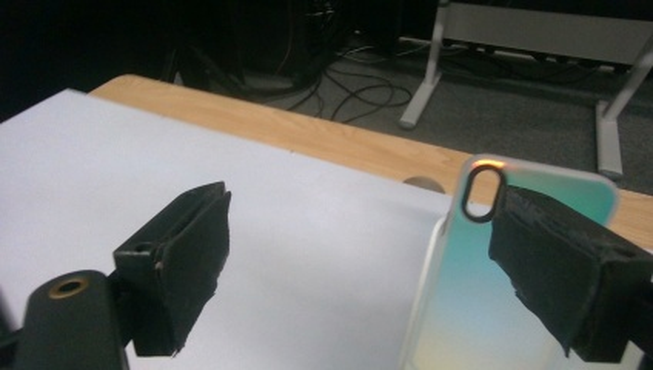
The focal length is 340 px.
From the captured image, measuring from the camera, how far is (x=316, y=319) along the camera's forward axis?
253 mm

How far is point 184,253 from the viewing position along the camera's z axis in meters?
0.068

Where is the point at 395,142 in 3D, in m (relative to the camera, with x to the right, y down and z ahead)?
(0.089, -0.054, 0.429)

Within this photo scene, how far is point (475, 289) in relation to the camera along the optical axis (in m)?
0.187

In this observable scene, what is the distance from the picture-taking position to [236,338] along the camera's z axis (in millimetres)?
245

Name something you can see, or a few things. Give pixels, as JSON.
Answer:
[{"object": "turquoise phone case", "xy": [493, 309]}]

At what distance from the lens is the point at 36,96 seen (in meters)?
1.073

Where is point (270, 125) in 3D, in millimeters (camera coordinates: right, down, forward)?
(-77, -82, 465)

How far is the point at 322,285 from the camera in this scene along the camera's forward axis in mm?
272

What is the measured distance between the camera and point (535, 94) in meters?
1.616

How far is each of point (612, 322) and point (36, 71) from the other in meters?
1.441

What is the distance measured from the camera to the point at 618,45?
1257 mm

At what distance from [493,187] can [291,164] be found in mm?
219

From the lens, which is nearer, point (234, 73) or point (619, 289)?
point (619, 289)

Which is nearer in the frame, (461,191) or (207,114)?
(461,191)

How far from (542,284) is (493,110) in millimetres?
1681

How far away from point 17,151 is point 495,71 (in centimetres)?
196.3

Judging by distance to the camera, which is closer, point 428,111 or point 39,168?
point 39,168
